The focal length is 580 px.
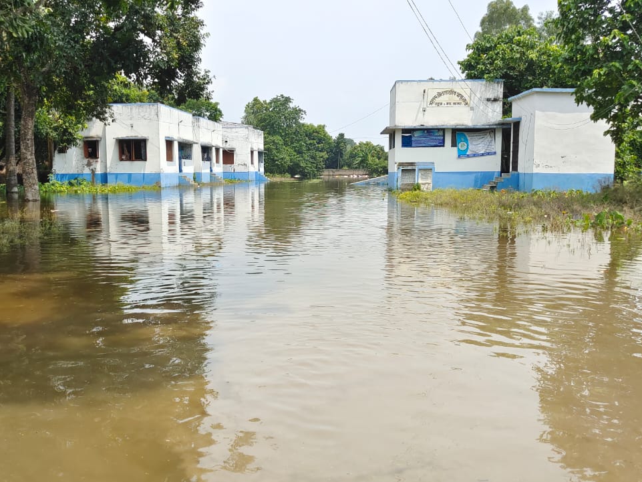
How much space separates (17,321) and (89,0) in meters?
18.5

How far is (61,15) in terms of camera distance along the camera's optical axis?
2095cm

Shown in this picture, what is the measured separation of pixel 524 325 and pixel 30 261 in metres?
8.04

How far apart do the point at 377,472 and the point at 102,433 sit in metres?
1.80

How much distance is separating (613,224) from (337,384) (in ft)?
43.4

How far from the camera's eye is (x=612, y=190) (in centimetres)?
1974

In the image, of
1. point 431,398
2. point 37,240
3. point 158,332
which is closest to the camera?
point 431,398

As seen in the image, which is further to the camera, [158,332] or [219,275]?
[219,275]

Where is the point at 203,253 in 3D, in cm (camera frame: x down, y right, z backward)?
(23, -228, -1114)

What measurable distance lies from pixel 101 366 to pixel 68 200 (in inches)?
1007

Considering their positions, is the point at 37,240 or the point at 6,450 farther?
the point at 37,240

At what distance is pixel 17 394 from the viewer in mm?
4338

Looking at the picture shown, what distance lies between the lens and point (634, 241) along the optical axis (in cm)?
1286

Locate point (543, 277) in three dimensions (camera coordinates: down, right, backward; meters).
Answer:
(0.55, 3.30, -8.88)

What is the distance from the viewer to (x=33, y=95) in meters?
24.4

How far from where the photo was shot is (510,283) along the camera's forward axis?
8.44 meters

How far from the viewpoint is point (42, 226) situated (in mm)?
15009

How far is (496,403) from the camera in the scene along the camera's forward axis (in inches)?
172

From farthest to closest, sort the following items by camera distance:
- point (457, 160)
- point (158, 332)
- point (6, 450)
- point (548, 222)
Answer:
point (457, 160)
point (548, 222)
point (158, 332)
point (6, 450)

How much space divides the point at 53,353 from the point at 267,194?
32527 millimetres

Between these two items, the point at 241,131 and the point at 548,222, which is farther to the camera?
the point at 241,131

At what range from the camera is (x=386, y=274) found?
9.07 meters

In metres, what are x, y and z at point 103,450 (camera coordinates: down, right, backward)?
(1.30, -1.35, -3.54)
